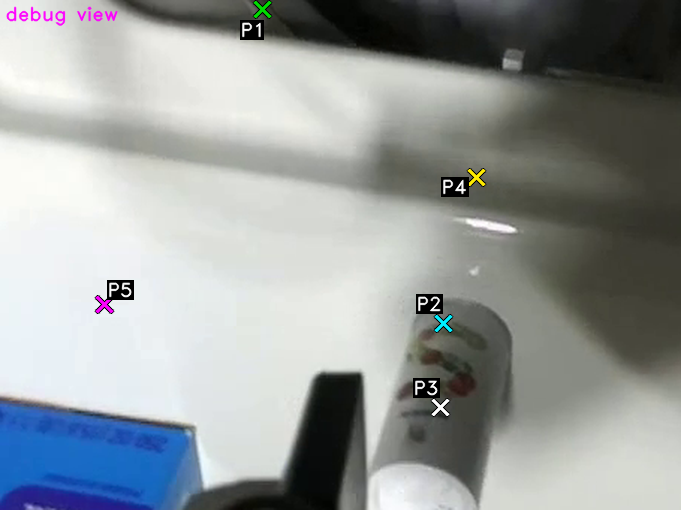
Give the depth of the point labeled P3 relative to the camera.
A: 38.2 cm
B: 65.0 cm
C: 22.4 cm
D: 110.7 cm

A

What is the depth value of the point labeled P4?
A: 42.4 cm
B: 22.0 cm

A

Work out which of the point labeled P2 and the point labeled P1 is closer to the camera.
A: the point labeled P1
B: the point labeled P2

B

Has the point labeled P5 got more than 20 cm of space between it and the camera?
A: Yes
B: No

A

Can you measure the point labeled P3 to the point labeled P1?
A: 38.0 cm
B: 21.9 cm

B

